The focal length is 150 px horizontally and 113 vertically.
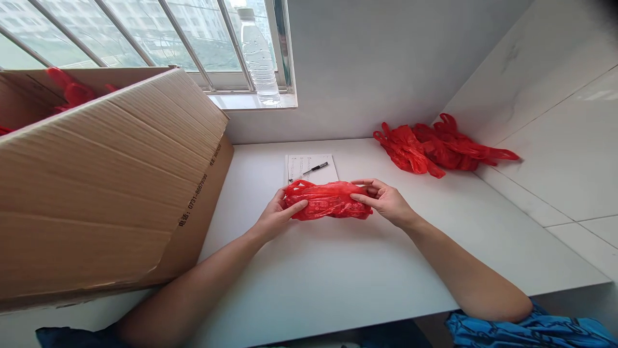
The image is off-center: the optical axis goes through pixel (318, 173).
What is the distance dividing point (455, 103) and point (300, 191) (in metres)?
0.633

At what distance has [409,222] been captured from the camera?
0.841 feet

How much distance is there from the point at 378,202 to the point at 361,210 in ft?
0.137

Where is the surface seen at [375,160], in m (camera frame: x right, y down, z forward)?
(0.192, -0.058, 0.512)

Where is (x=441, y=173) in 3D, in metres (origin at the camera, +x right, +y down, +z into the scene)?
(0.327, -0.002, 0.407)

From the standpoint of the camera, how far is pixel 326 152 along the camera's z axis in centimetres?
52.6

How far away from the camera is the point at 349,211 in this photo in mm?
292

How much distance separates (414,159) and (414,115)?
10.53 inches

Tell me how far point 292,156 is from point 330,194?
0.262 m

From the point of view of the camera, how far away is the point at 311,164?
474 mm

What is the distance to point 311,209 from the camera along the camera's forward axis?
0.296 m

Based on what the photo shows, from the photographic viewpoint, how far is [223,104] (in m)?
0.571

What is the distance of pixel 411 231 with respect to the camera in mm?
261

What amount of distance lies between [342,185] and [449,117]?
20.96 inches

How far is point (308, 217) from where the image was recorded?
29.7 cm

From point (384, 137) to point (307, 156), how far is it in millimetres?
294

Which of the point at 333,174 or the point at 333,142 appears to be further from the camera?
the point at 333,142

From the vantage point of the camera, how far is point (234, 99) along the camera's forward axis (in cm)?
55.5

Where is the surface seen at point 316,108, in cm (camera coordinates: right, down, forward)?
(-0.7, -28.3, 49.7)
